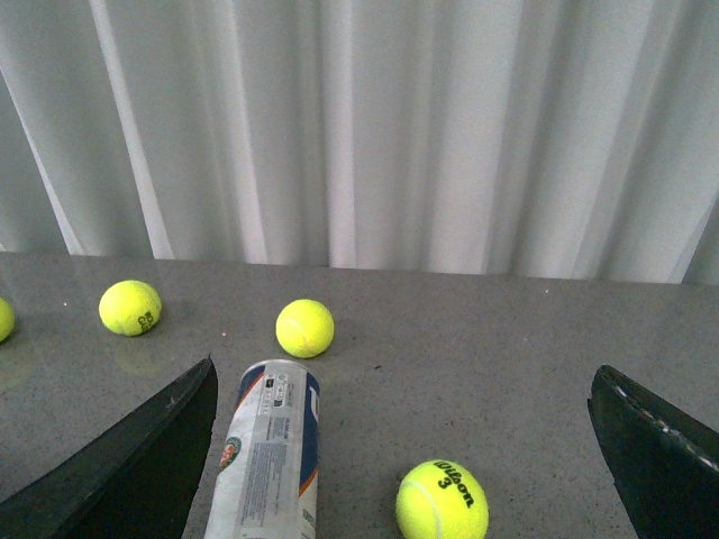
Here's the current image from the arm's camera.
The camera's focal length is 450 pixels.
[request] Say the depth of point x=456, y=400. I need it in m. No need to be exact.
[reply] 0.47 m.
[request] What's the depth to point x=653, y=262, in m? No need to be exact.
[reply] 0.69 m.
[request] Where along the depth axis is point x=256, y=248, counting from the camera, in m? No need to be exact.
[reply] 0.71 m.
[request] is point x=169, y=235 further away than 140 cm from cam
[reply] No.
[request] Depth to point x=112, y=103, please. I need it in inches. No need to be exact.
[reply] 24 in.
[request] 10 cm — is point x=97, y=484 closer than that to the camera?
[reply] Yes.
